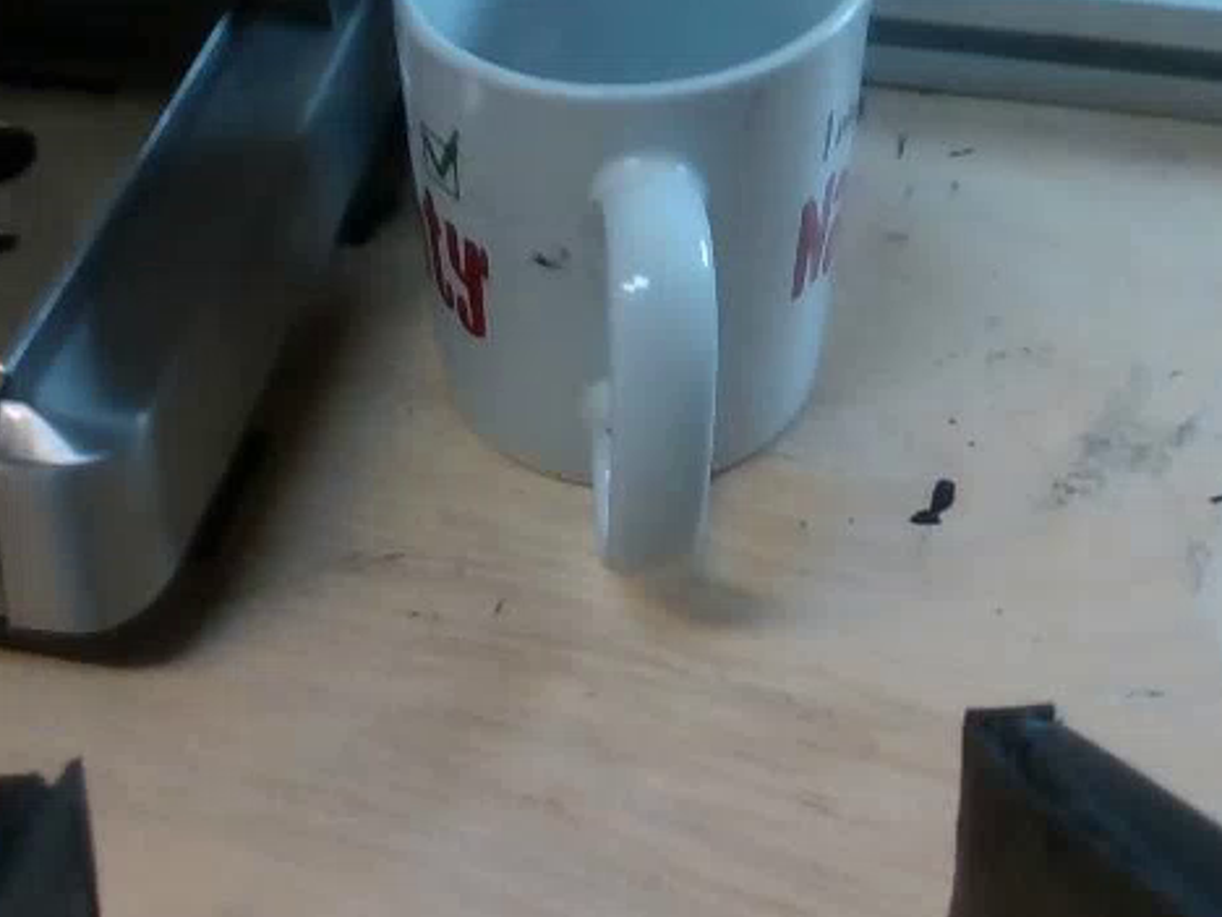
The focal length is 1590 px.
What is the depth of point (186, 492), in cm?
28.3
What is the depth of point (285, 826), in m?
0.270
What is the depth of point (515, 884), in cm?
26.0
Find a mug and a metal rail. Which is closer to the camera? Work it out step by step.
Mug: pixel (633, 163), depth ≈ 25.1 cm
Metal rail: pixel (1077, 6), depth ≈ 36.4 cm
Comparison: 25.1 < 36.4
Closer: mug
